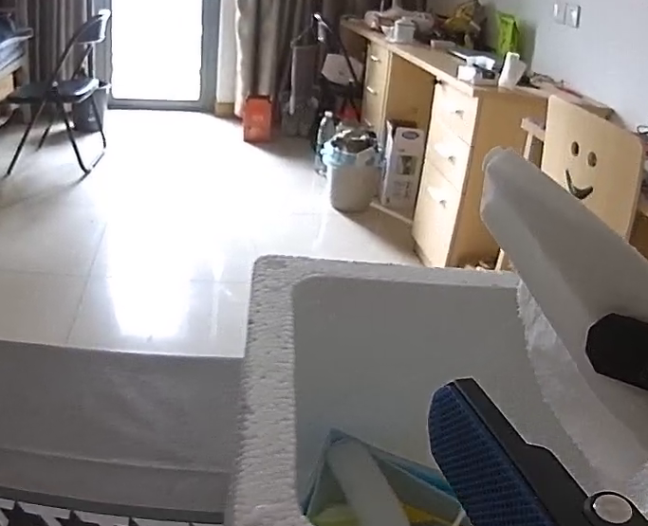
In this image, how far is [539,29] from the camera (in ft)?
7.441

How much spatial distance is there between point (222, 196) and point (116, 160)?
666 mm

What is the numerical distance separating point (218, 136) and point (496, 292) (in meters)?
3.217

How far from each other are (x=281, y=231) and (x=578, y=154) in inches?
55.89

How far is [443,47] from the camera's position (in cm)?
254.1

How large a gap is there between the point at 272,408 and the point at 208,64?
3.753 metres

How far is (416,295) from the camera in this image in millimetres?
284

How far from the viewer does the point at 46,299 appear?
1721 millimetres

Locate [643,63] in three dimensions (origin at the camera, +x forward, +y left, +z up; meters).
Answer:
(1.658, -1.102, 0.613)

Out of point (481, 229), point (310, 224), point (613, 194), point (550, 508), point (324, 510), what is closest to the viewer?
point (550, 508)

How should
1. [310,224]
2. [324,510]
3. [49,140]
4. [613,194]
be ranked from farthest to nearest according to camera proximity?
[49,140]
[310,224]
[613,194]
[324,510]

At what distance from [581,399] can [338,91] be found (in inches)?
119.51

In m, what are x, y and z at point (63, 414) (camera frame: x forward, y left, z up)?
(0.376, 0.180, -0.112)

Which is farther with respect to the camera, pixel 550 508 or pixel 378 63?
pixel 378 63

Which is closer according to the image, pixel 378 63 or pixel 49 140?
pixel 378 63

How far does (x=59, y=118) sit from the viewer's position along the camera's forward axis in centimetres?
305.1

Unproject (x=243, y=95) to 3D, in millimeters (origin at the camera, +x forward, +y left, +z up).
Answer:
(3508, 482, 1041)

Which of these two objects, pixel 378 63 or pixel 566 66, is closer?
pixel 566 66

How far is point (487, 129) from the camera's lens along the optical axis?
5.805 ft

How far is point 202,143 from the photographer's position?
3196 mm

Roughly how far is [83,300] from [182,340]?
0.369m

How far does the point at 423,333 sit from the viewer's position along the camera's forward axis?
0.291m

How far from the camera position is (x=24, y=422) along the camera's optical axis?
0.359 metres
